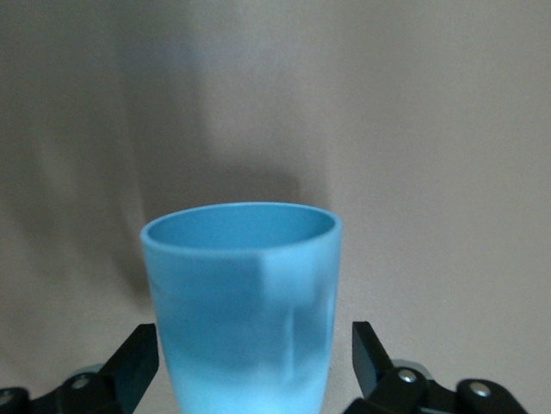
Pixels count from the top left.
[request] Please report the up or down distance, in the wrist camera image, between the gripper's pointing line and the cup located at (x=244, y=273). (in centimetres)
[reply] The cup located at (x=244, y=273) is 4.4 centimetres up.
